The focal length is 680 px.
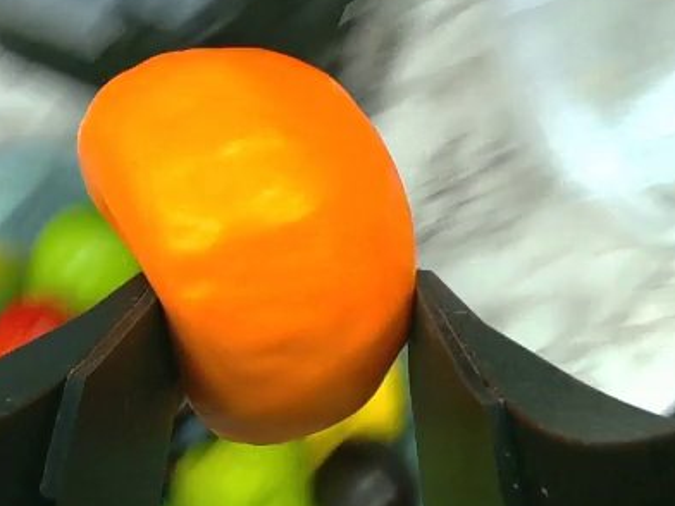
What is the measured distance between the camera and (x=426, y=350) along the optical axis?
11.1 centimetres

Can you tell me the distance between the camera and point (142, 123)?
0.378 ft

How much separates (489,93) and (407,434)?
0.233 meters

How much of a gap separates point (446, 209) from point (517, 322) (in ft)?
0.288

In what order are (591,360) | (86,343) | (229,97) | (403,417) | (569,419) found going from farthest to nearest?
(591,360) → (403,417) → (229,97) → (86,343) → (569,419)

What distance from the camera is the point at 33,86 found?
49.5cm

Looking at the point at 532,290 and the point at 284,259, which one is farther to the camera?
the point at 532,290

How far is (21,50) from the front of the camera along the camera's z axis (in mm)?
331

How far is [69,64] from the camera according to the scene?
324 mm

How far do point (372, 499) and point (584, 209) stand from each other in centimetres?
23.3

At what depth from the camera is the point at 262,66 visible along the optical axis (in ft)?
0.408

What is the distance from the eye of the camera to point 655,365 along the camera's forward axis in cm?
44.1

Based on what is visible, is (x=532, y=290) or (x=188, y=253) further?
(x=532, y=290)

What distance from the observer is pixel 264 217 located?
4.25 inches

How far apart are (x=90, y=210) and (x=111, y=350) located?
0.341 metres

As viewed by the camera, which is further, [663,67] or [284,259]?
[663,67]

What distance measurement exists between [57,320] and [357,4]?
246mm

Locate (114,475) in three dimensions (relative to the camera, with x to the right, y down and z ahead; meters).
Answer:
(-0.030, 0.030, 0.092)

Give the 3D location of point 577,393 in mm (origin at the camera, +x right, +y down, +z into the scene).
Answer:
(29, 17, 83)

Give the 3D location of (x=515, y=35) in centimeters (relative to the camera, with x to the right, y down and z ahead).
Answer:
(12.4, -15.2, 46.2)

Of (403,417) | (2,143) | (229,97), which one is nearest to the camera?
(229,97)

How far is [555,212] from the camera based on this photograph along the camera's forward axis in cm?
45.3

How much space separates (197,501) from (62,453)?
30.6 cm
